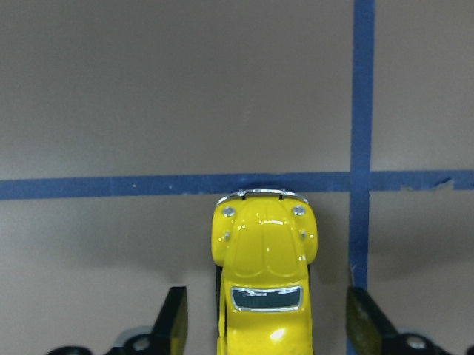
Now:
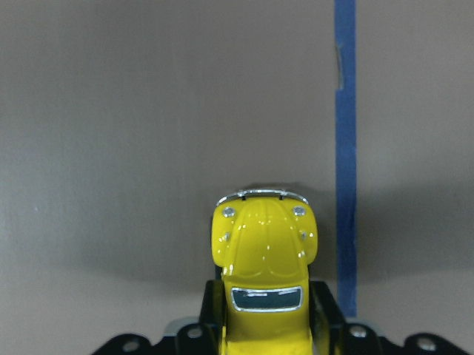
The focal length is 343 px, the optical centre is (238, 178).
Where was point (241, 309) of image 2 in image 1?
moved
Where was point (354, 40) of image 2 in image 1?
[367, 260]
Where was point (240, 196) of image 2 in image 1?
moved
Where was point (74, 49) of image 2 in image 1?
[109, 264]
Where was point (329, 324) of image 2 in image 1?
on the gripper
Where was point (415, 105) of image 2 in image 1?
[421, 315]
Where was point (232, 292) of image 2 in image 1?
moved
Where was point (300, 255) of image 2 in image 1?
moved
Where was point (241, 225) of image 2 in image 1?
moved
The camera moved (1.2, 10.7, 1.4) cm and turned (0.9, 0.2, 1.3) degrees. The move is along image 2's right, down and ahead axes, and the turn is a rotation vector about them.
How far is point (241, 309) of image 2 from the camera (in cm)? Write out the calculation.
Match in image 1: it moved, so can't triangulate
Depth ≈ 13.9 cm
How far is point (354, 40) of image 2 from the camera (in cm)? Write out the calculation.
Match in image 1: (367, 260)
Lens distortion: small
Without the rotation = (367, 260) rotated by (-0.9, -0.2, -1.3) degrees = (368, 263)
Shift in y = 263 - 40 = 223 px
Pixels from centre = 263 - 178 = 85 px
Depth = (focal length * move down - pixels from centre * move ahead) / shift = (343 * 10.7 - 85 * 1.4) / 223 = (3670.1 - 119) / 223 = 3551.1 / 223 = 15.9 cm
